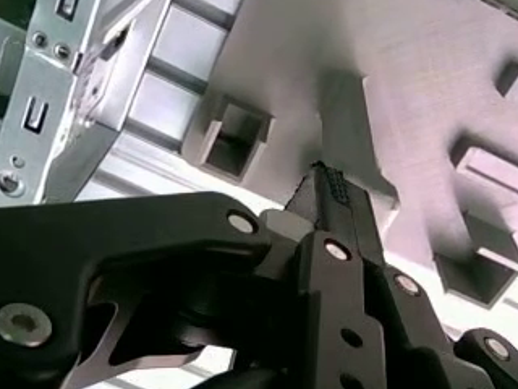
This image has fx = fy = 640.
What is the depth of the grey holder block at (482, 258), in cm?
39.5
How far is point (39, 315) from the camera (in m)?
0.076
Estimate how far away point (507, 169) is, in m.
0.364
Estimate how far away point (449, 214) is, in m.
0.393
